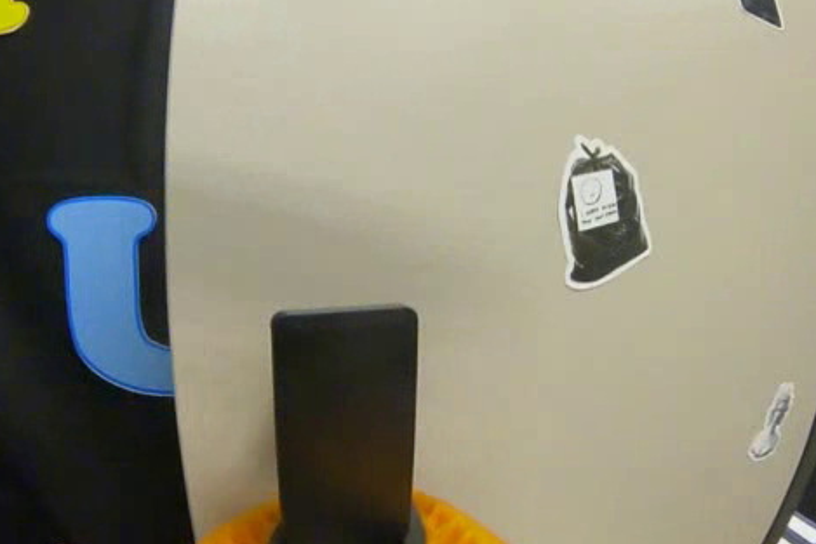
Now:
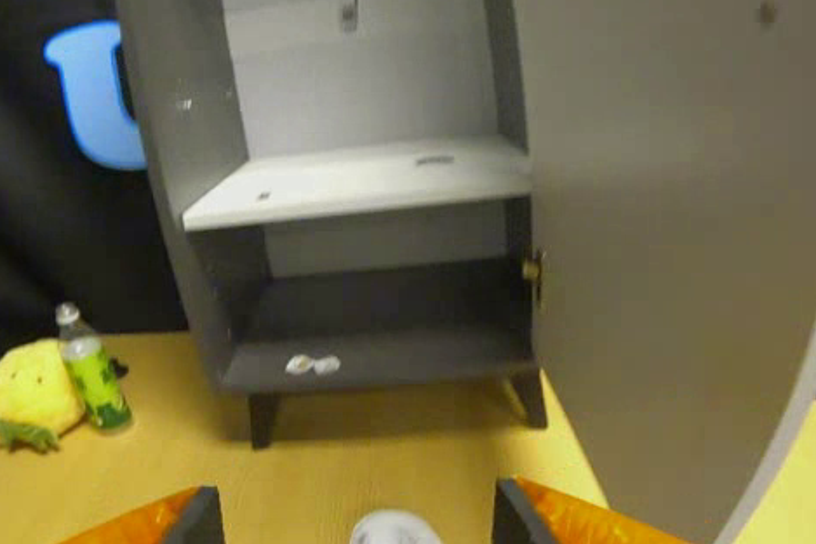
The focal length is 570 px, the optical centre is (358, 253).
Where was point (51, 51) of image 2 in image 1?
[57, 217]
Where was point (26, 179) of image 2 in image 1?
[4, 364]
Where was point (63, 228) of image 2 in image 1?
[42, 431]
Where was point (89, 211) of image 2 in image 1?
[72, 413]
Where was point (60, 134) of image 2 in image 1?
[52, 323]
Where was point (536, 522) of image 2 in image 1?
on the gripper
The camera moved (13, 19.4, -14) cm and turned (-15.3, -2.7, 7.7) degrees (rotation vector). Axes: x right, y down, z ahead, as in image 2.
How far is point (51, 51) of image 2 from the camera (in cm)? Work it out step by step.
Same point in image 1: (57, 217)
Lens distortion: too large to triangulate
Depth ≈ 76.4 cm
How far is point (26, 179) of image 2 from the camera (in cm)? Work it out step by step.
Same point in image 1: (4, 364)
Lens distortion: too large to triangulate
Depth ≈ 84.0 cm
